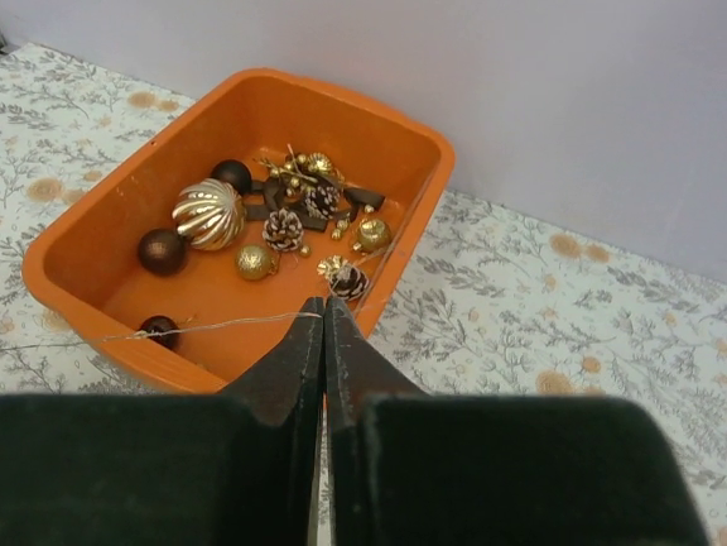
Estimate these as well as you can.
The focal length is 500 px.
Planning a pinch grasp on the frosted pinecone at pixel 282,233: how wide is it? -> About 4.2 centimetres
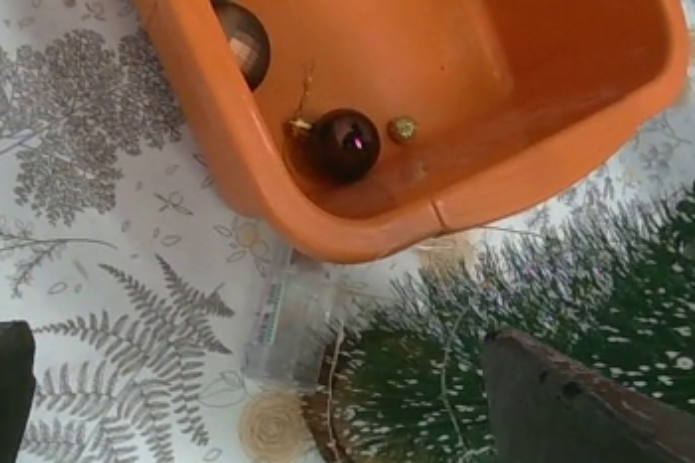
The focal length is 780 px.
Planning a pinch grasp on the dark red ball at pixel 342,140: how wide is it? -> About 3.6 centimetres
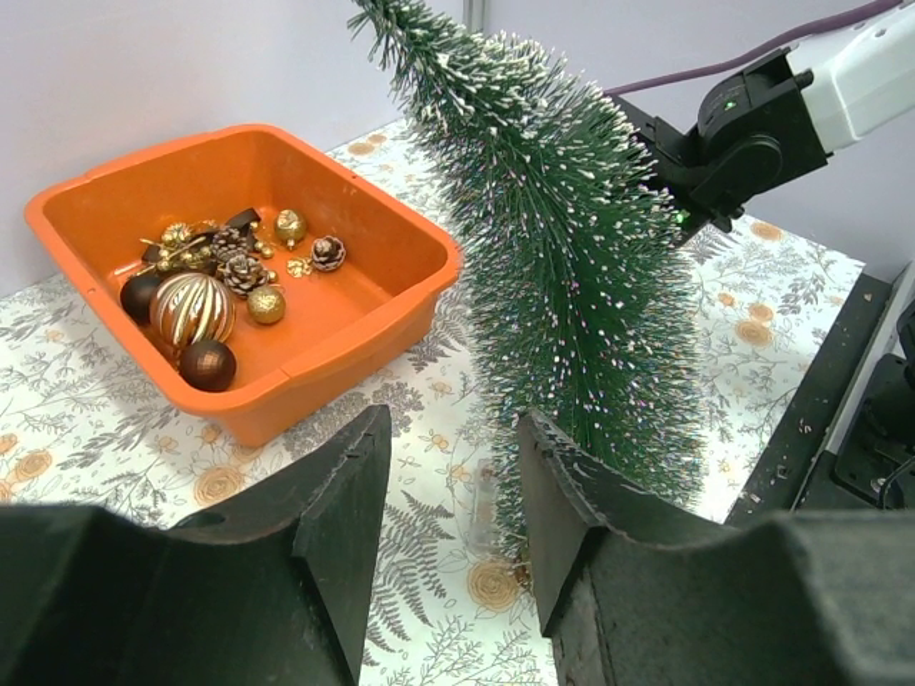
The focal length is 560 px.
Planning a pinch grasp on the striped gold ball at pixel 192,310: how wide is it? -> About 7.4 centimetres
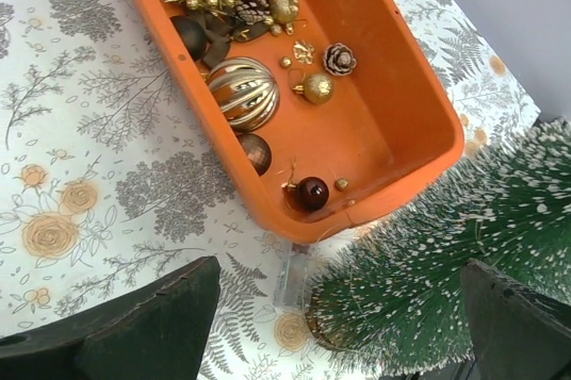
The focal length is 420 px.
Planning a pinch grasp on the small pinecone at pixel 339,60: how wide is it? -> About 4.1 centimetres
